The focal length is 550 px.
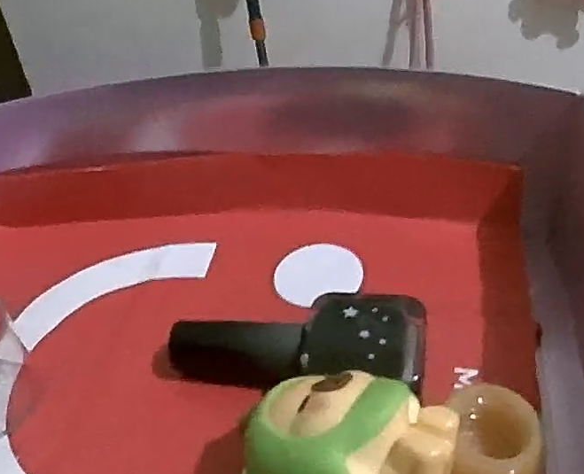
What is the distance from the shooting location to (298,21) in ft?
4.193

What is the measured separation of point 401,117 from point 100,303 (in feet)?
0.438

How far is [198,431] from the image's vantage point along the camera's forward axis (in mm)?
148

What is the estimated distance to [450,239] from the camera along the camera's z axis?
8.06 inches

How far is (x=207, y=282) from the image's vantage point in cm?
20.2

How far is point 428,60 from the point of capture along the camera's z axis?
127.9 centimetres

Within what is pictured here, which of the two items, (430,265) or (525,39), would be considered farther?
(525,39)

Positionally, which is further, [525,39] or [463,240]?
[525,39]

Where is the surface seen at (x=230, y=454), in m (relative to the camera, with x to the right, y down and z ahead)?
(-0.016, 0.060, 0.141)

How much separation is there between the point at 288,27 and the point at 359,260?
1.208 metres

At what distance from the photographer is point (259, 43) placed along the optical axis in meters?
1.187

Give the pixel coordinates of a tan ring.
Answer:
(492, 463)

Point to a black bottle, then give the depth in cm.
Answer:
(297, 343), 15.3 cm

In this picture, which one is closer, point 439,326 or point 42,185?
point 439,326

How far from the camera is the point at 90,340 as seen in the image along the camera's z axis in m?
0.182

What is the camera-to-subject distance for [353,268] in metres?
0.198

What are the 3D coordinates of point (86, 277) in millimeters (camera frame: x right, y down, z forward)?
(-83, 15, 211)

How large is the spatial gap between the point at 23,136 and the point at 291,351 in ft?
0.532
